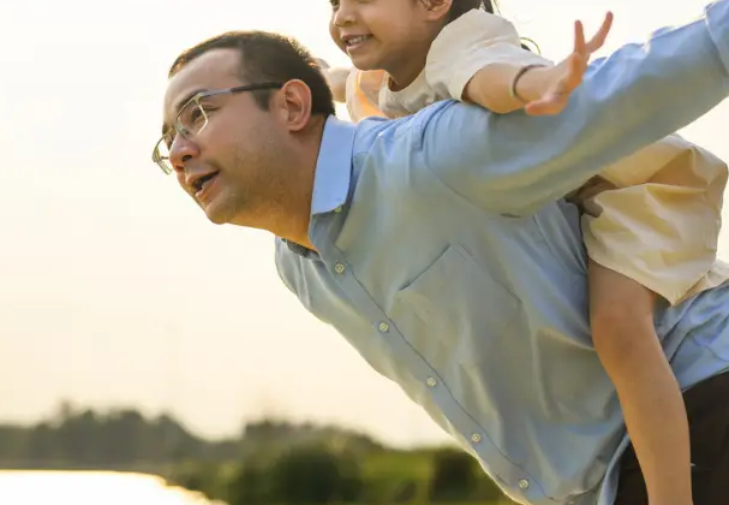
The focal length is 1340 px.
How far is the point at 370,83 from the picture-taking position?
3.03 metres

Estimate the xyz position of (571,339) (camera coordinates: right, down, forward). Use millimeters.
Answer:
(361, 152, 2387)

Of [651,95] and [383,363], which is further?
[383,363]

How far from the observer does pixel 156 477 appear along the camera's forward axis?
46811 mm

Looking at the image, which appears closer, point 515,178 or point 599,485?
point 515,178

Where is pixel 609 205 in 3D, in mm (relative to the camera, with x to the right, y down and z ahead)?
(429, -84, 2383)

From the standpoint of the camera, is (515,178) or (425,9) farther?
(425,9)

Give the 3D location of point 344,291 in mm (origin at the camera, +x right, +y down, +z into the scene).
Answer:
(-38, 71, 2463)

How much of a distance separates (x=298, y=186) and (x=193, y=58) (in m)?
0.38

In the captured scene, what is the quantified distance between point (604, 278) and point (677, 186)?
0.22 m

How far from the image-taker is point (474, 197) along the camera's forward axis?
2.22m

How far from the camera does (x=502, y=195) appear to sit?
2184mm

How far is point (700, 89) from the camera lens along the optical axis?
2042 mm

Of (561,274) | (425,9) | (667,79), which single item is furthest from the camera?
(425,9)

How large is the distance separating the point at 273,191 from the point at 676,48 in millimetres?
772

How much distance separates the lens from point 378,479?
27530 millimetres

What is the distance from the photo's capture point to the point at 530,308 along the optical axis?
233 centimetres

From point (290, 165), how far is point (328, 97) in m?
0.25

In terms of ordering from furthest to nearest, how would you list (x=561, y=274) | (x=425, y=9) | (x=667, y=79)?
(x=425, y=9)
(x=561, y=274)
(x=667, y=79)

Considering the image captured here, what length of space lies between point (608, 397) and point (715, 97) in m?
0.65

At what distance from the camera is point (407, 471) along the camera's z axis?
92.3 ft

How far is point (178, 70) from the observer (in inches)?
103

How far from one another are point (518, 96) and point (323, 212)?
408 mm
